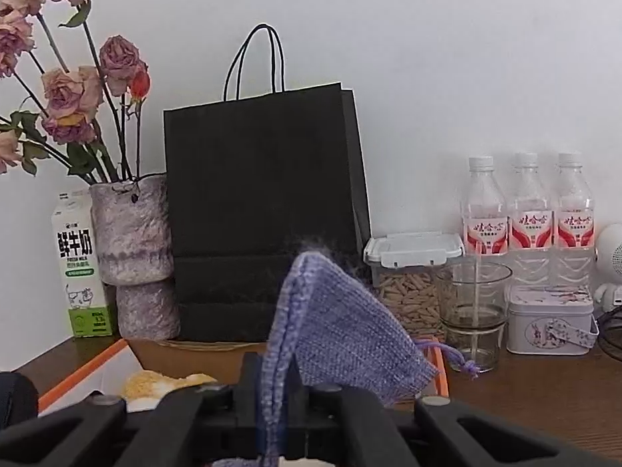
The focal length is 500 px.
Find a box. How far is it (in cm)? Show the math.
Position in the image: (90, 301)
Opposite edges: (66, 191), (98, 336)
Size in pixels = sqrt((98 - 66)**2 + (336 - 191)**2) = 148 px
True size ~ 23.9 cm
Distance from the camera = focal length * true size / size in pixels = 500 * 23.9 / 148 = 80.7 cm
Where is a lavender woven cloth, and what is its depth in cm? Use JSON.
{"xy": [342, 337], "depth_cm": 13.7}
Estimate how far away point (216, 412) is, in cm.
9.8
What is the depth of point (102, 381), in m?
0.465
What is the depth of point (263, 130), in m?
0.598
